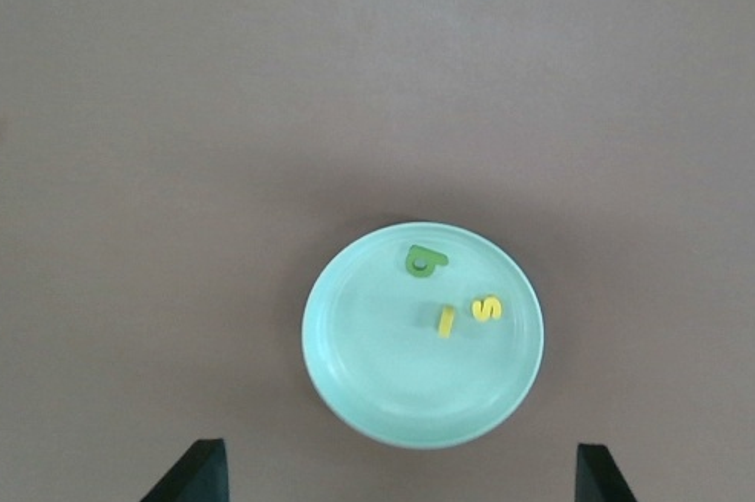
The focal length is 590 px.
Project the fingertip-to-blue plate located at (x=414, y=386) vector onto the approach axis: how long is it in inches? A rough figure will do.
The blue plate located at (x=414, y=386) is 13 inches ahead.

